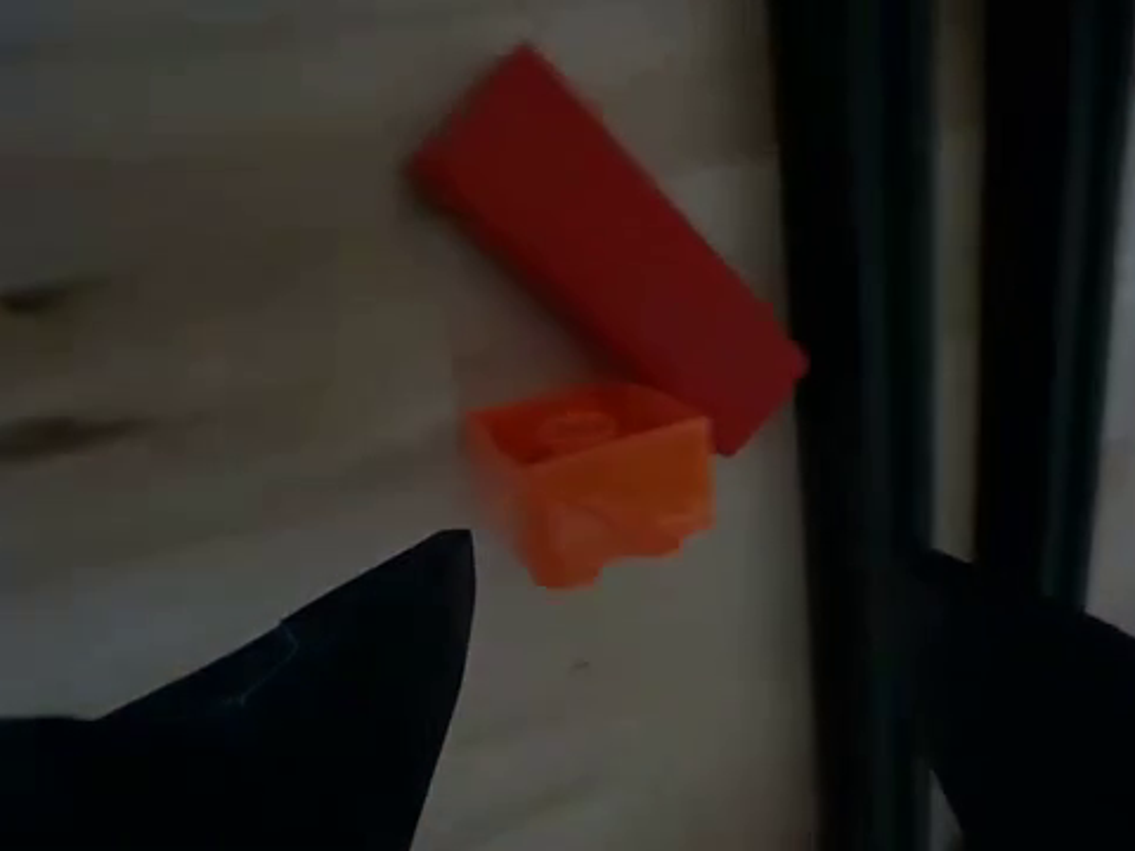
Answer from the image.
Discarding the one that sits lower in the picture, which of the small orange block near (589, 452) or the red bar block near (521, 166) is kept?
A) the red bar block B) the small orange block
A
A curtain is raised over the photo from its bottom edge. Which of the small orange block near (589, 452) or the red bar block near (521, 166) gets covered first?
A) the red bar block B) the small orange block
B
